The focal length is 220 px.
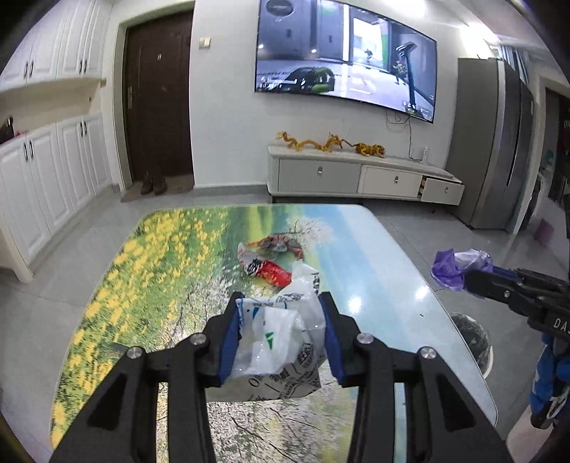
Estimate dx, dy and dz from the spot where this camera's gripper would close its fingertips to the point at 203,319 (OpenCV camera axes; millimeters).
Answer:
(-102, 69, 127)

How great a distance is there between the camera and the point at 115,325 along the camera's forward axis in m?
0.23

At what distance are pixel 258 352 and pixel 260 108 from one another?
5.273ft

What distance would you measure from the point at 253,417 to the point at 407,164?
6.073 ft

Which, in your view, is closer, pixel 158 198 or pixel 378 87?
pixel 378 87

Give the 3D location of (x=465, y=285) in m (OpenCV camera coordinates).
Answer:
(0.137, 0.034, 0.118)

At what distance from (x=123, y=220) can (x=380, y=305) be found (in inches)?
70.63

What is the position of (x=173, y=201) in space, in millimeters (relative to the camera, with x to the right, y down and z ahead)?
(-898, -319, 1627)

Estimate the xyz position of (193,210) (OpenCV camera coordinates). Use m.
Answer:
(-0.217, -0.073, 0.505)

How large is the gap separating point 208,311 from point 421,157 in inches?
85.42

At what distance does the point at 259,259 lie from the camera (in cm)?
33.0

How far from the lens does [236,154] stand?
60.44 inches

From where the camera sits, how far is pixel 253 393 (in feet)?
0.29

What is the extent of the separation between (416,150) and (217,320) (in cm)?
216.9

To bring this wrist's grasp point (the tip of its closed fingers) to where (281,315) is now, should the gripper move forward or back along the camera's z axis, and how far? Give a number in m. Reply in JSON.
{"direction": "back", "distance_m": 0.032}

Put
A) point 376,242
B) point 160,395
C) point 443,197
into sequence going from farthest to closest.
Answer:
point 443,197 > point 376,242 > point 160,395

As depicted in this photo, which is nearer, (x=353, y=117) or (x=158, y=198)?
(x=353, y=117)

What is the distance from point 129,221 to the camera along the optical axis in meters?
1.38

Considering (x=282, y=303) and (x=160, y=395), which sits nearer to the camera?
(x=282, y=303)

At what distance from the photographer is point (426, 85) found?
1195mm

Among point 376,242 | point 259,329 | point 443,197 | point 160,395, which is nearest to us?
point 259,329

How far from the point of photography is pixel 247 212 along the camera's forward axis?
497mm

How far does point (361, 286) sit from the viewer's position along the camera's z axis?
1.041 ft

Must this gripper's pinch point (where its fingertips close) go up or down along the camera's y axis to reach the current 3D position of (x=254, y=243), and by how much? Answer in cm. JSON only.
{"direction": "up", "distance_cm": 2.9}

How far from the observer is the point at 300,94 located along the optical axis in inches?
51.69

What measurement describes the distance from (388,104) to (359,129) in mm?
336

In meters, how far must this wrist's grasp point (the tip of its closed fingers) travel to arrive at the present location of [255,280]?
0.20
